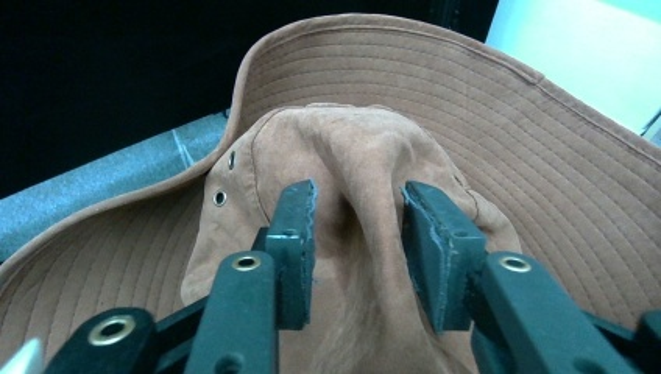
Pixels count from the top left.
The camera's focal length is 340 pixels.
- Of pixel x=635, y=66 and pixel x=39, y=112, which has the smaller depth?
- pixel x=39, y=112
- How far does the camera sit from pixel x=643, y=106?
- 119.9cm
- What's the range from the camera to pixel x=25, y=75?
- 88.5cm
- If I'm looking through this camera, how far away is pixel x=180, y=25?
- 100.9cm
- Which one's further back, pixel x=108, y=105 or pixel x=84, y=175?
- pixel x=84, y=175
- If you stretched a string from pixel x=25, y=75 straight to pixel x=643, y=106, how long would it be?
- 193.9cm
